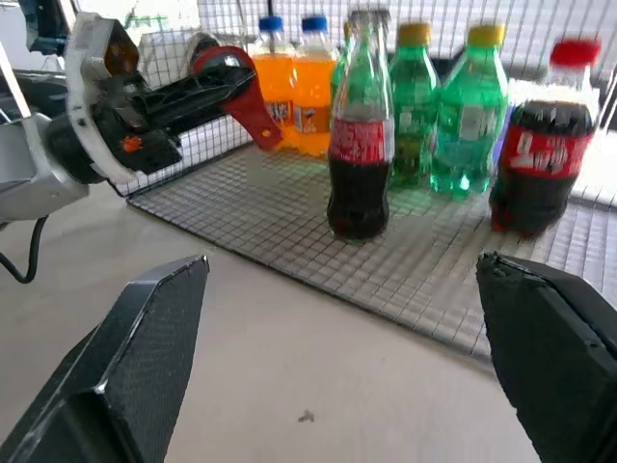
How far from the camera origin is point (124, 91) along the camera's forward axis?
25.3 cm

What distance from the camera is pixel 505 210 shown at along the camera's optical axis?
316 mm

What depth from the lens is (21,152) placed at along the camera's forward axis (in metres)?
0.25

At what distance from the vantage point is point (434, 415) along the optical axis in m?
0.20

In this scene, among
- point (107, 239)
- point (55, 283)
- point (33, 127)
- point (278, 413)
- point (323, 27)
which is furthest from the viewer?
point (323, 27)

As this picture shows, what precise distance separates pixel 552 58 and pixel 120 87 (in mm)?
304

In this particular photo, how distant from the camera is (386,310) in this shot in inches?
10.34

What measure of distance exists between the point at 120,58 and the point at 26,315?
197 millimetres

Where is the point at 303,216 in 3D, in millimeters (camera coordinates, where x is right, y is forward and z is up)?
(-2, 369, 13)

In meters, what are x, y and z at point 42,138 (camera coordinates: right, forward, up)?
(-0.176, 0.250, 0.061)

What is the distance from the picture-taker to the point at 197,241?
0.34 meters

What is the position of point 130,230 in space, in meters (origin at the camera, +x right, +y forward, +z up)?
(-0.171, 0.367, 0.000)

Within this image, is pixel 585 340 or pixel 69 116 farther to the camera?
pixel 69 116

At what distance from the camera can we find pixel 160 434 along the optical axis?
7.0 centimetres

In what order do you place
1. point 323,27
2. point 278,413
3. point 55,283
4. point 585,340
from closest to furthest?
point 585,340
point 278,413
point 55,283
point 323,27

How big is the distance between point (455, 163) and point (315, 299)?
0.20m

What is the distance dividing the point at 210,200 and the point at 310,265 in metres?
0.16

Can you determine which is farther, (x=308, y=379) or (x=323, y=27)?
(x=323, y=27)

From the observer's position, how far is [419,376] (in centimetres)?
22.0

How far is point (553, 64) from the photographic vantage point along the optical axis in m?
0.27

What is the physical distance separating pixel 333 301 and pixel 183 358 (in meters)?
0.20

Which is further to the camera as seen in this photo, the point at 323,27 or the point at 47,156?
the point at 323,27

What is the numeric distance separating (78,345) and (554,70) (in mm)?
330
